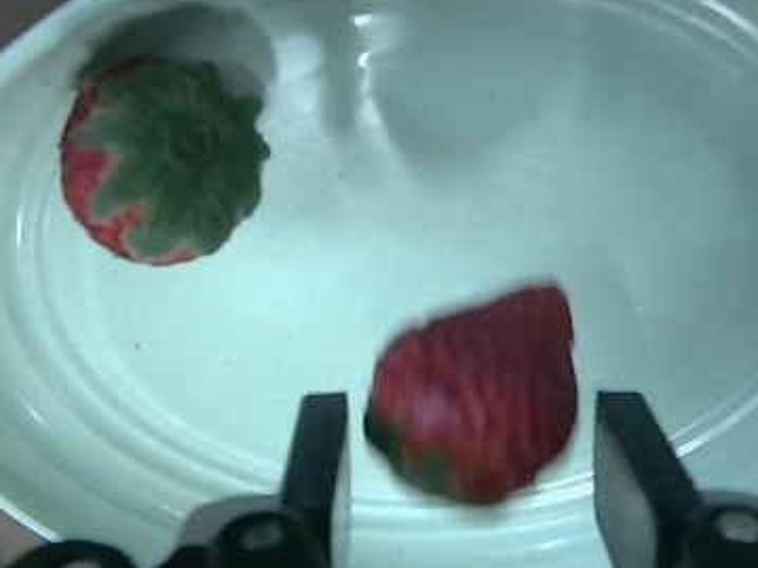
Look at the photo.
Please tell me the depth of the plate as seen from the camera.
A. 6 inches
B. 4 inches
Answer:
A.
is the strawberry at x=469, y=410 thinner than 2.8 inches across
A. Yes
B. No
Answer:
A.
